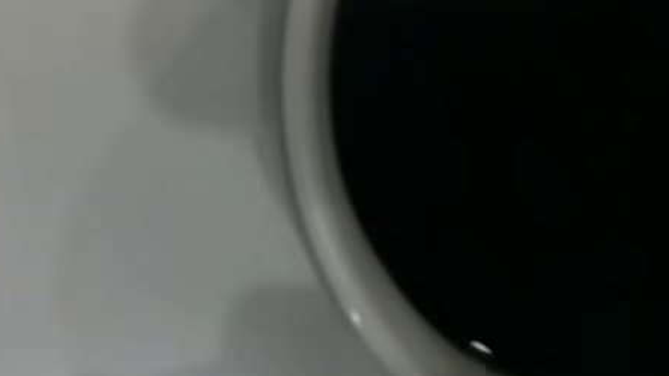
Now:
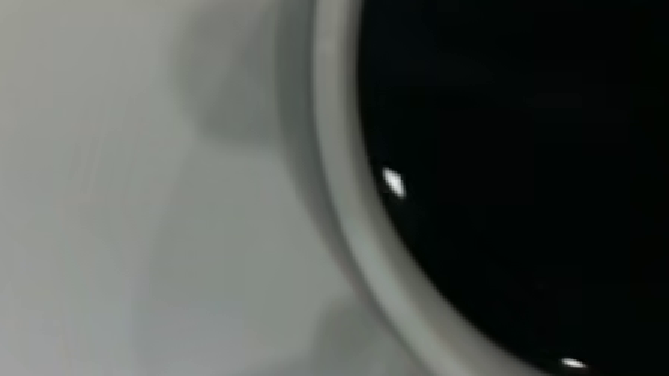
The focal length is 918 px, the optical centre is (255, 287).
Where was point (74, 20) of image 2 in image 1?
out of view
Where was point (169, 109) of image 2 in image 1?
out of view
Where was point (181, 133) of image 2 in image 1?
out of view
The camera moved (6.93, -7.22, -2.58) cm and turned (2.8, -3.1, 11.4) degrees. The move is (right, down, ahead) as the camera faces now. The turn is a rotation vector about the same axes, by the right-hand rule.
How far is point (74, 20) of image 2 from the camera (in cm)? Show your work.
Match in image 1: out of view, so can't triangulate
Depth ~ 18.8 cm
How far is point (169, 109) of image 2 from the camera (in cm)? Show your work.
Match in image 1: out of view, so can't triangulate
Depth ~ 18.9 cm
